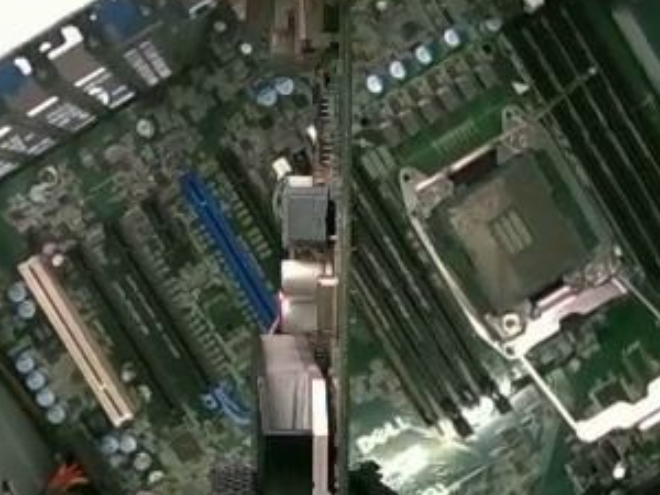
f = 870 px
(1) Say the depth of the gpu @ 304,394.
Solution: 0.143 m.
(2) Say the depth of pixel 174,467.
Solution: 0.404 m.
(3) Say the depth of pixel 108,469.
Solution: 0.397 m.
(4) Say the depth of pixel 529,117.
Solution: 0.409 m.
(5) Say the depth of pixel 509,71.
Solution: 0.408 m.
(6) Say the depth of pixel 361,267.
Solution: 0.404 m.
